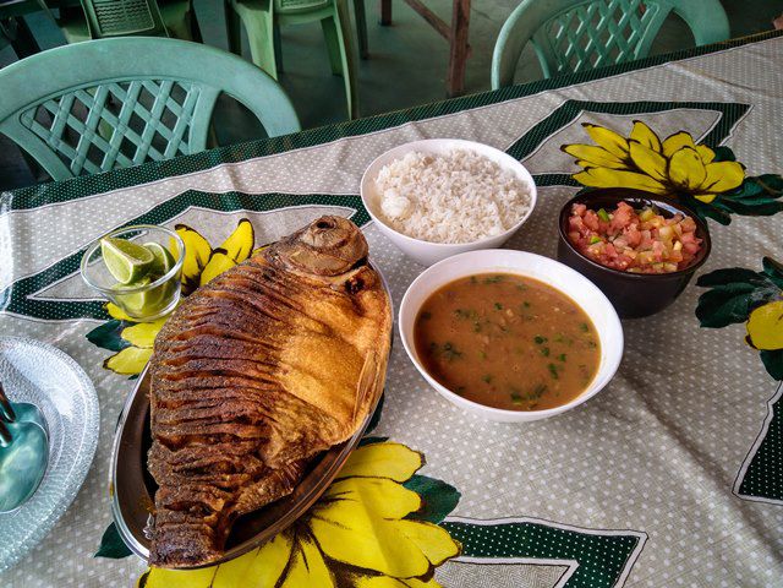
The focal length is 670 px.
Q: Compare the depth of the oval metal platter and the white bowl of rice located at x=447, y=197. Which is farther?
A: The white bowl of rice
Q: Give me a length estimate for the white bowl of rice located at x=447, y=197.
A: 0.174 m
Q: I'd like to know the width of the black bowl located at x=627, y=283.
A: 0.122 m
